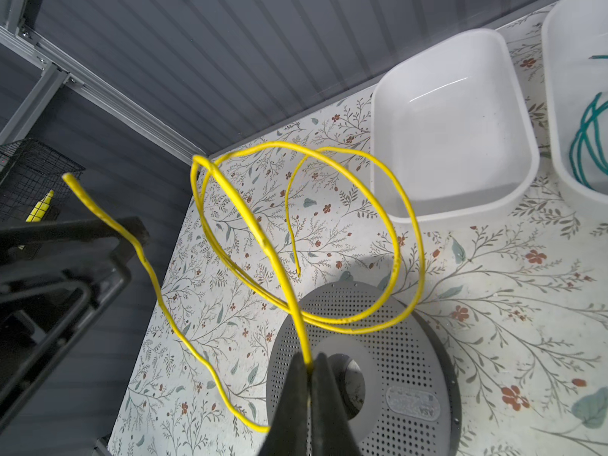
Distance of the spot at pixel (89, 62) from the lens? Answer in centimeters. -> 60.8 cm
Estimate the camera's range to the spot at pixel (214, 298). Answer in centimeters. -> 54.0 cm
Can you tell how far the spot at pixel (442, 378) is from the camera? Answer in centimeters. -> 21.1 cm
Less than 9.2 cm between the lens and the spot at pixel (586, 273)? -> no
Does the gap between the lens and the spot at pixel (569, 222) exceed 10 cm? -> yes
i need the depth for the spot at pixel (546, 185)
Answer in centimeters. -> 26.6 cm
